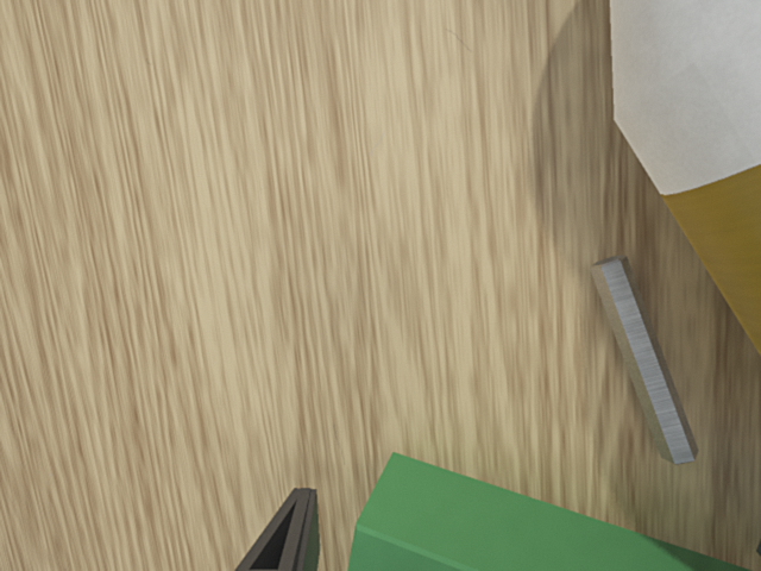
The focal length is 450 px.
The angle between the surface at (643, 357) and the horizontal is 0 deg.
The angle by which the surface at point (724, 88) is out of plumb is 44 deg.
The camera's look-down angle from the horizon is 70 deg.
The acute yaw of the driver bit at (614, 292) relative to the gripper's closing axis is 67 deg.
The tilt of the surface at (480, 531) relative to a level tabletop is 90 deg.
